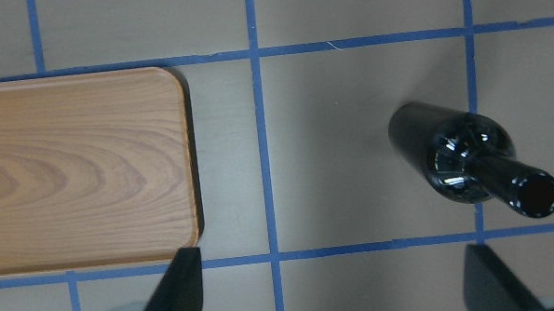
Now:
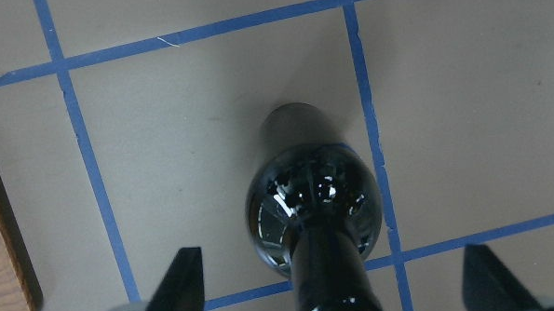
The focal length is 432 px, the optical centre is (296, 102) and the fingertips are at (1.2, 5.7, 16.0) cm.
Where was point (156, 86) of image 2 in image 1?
[320, 77]
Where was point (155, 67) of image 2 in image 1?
[321, 63]
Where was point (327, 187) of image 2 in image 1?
[484, 138]
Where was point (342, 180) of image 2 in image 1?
[492, 137]
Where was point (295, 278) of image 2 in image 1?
[488, 177]
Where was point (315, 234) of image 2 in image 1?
[488, 159]
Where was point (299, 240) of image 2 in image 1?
[476, 165]
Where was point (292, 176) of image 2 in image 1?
[457, 133]
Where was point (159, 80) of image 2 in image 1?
[322, 73]
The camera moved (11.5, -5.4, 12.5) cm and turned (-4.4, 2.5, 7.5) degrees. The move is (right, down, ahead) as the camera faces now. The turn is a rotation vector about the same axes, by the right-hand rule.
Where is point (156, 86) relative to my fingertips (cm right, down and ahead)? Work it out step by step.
In image 1: (320, 77)
Lens distortion: small
Corrected for the turn = (320, 77) rotated by (4.4, -2.5, -7.5) degrees = (296, 42)
Disparity in x = 296 - 156 = 140 px
Pixels from centre = 296 - 296 = 0 px
Depth = (focal length * move right - pixels from centre * move ahead) / disparity = (432 * 11.5 - 0 * 12.5) / 140 = (4968 - 0) / 140 = 4968 / 140 = 35.5 cm
Right of the camera = (x - centre x) * depth / focal length = (156 - 296) * 35.5 / 432 = -11.5 cm
Down from the camera = (y - centre y) * depth / focal length = (86 - 102) * 35.5 / 432 = -1.3 cm
Offset = (right, down, depth) - fingertips = (-11.5, -1.3, 35.5) - (1.2, 5.7, 16.0) = (-12.7, -7.0, 19.5) cm
Between the fingers? no
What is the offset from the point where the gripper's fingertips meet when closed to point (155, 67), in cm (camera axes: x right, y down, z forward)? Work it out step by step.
In image 1: (321, 63)
Lens distortion: small
Corrected for the turn = (321, 63) rotated by (4.4, -2.5, -7.5) degrees = (295, 28)
Disparity in x = 295 - 155 = 140 px
Pixels from centre = 295 - 296 = -1 px
Depth = (focal length * move right - pixels from centre * move ahead) / disparity = (432 * 11.5 - (-1) * 12.5) / 140 = (4968 - (-12.5)) / 140 = 4980.5 / 140 = 35.6 cm
Right of the camera = (x - centre x) * depth / focal length = (155 - 296) * 35.6 / 432 = -11.6 cm
Down from the camera = (y - centre y) * depth / focal length = (67 - 102) * 35.6 / 432 = -2.9 cm
Offset = (right, down, depth) - fingertips = (-11.6, -2.9, 35.6) - (1.2, 5.7, 16.0) = (-12.8, -8.6, 19.6) cm
Between the fingers? no
